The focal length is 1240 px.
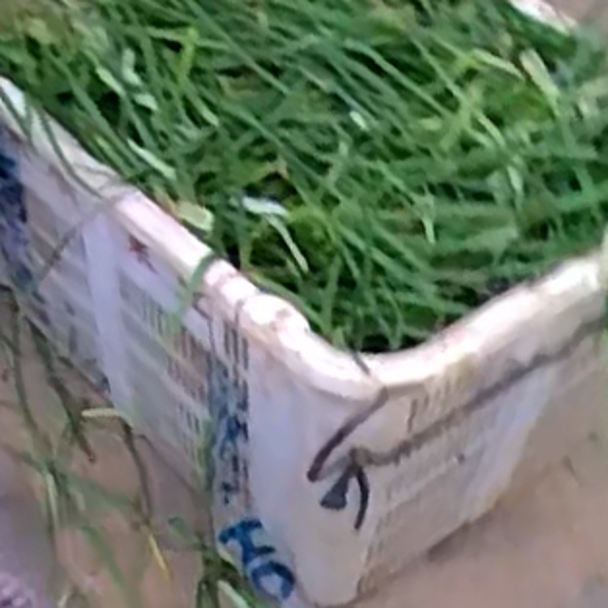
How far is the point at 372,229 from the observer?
0.97 meters

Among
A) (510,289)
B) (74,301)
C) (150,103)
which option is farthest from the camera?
(74,301)

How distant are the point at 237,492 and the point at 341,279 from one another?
238 mm

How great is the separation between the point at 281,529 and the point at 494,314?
30.4 centimetres

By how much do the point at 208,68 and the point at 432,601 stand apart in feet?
1.71

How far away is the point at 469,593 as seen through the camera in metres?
1.15

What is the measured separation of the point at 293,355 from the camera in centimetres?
84.9

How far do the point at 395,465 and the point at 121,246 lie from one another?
0.28 m

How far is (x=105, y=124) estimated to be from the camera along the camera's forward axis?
1000mm

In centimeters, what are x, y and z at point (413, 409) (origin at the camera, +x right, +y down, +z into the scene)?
(7.8, 7.6, 89.5)

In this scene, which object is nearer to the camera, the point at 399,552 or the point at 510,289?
the point at 510,289

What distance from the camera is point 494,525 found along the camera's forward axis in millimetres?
1185

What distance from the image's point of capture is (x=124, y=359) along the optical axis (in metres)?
1.14

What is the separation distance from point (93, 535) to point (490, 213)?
488 mm

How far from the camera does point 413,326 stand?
0.96 m

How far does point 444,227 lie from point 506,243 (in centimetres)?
4.9

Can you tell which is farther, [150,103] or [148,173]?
[150,103]

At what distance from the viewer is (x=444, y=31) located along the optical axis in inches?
43.31

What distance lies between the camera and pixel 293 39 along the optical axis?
40.92 inches

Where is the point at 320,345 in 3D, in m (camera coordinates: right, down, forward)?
(0.011, 0.029, 0.852)

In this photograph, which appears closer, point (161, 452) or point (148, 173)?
point (148, 173)

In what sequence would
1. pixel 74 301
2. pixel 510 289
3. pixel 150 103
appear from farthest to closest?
pixel 74 301 → pixel 150 103 → pixel 510 289

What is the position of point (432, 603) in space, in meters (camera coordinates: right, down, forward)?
(0.118, 0.276, 1.140)
